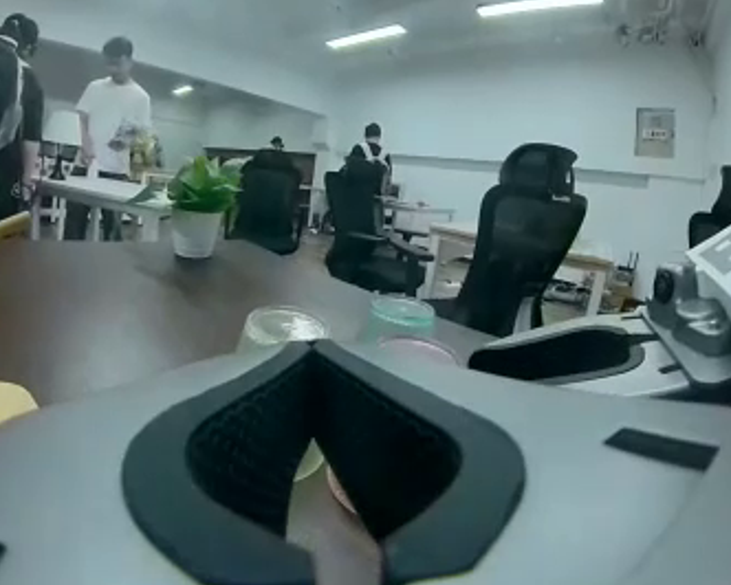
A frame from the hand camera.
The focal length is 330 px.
[request] Report the depth value at the spot at pixel (441, 56). (in meters)
[reply] 4.24
[request] what is distance of the spot at pixel (86, 108) to the camera
(in meters)
[reply] 1.40
[request] Is the spot at pixel (280, 56) nearer than 7m to the camera or not?
[reply] yes
